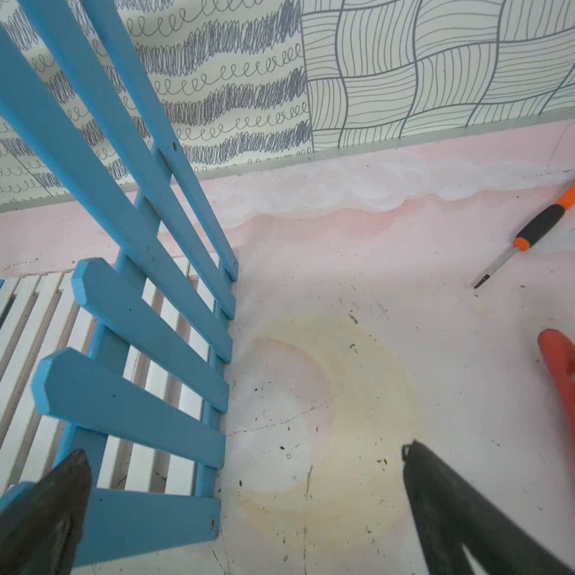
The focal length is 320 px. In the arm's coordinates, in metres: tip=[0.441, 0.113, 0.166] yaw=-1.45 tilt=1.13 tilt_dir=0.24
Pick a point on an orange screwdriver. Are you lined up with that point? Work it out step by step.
Orange screwdriver: pixel (542, 222)
Going straight down, the gripper lands at: (301, 508)
Gap right in the picture ≈ 0.207 m
Gap up in the picture ≈ 0.167 m
Picture right, in the arm's axes = (cos(yaw), sin(yaw)) = (cos(-1.45), sin(-1.45)) = (0.121, -0.993)
Picture up, in the arm's axes = (-sin(yaw), cos(yaw)) = (0.993, 0.121)
Move = gap right * picture right + gap up * picture up = 0.207 * (0.121, -0.993) + 0.167 * (0.993, 0.121) = (0.191, -0.185) m
Target = tip + move = (0.441, 0.113) + (0.191, -0.185) = (0.632, -0.072) m
Length of the move = sqrt(0.191^2 + (-0.185)^2) = 0.266 m
Lined up (within 0.02 m)? 0.266 >= 0.02, so no
